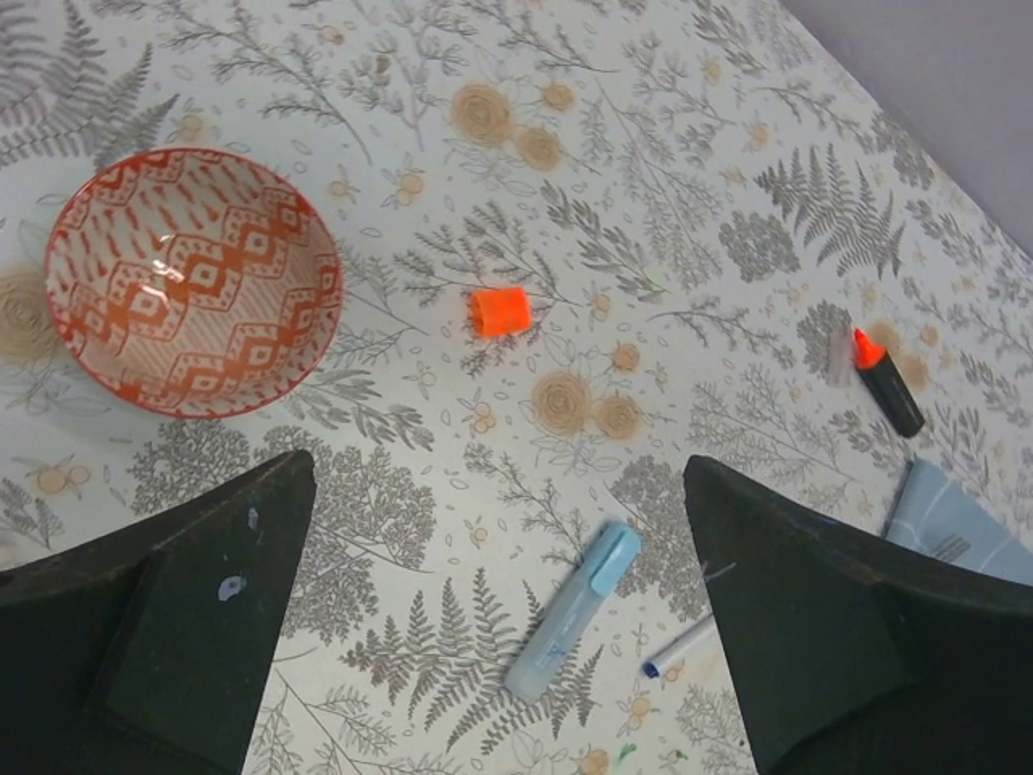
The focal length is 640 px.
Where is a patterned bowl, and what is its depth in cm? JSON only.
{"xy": [191, 278], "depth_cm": 30.8}
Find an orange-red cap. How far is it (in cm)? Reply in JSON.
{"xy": [499, 312], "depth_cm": 36.7}
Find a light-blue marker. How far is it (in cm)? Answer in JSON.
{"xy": [567, 611], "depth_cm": 36.9}
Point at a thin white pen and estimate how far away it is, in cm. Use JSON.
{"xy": [680, 648], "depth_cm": 40.5}
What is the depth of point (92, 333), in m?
0.27
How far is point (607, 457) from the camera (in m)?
0.40
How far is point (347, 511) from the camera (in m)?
0.34
